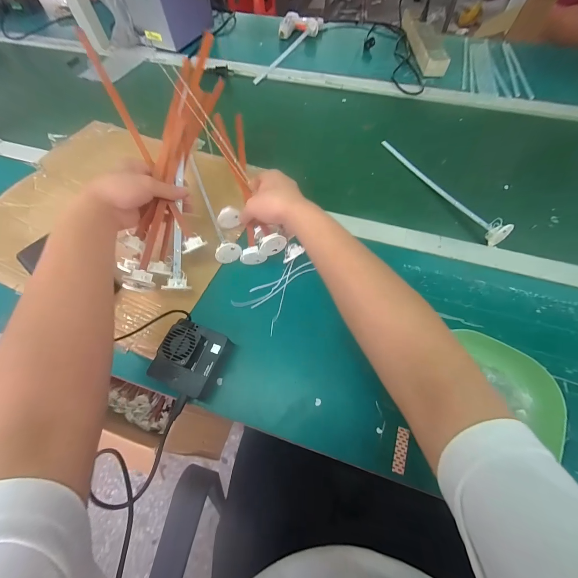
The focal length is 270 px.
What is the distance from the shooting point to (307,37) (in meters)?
0.788

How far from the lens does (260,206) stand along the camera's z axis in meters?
0.338

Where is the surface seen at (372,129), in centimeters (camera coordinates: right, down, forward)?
(17.8, -34.2, 57.1)

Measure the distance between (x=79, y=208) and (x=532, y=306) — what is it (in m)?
0.556

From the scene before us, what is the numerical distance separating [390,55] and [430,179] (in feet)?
1.624

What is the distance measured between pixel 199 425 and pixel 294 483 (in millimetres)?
401

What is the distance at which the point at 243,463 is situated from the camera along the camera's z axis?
0.502m

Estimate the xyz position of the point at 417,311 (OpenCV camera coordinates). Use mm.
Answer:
(115, 20, 241)

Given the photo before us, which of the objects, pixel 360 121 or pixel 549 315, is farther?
pixel 360 121

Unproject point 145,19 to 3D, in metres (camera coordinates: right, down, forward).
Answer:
(-0.382, -0.715, 0.702)

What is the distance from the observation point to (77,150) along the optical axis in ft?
1.785

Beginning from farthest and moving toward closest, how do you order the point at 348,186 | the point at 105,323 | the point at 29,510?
the point at 348,186, the point at 105,323, the point at 29,510

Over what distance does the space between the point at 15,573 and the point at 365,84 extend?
89.3 cm

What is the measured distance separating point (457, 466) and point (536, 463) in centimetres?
4.5

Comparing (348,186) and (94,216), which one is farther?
(348,186)

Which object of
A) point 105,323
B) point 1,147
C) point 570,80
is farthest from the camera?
point 570,80

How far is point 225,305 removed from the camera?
0.364 metres

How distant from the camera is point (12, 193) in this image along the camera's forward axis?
471mm

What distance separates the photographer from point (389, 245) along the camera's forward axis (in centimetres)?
41.8

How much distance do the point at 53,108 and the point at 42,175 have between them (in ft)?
3.897

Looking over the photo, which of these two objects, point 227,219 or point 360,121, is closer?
point 227,219

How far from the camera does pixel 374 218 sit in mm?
464

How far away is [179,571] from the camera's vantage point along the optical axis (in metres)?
0.383
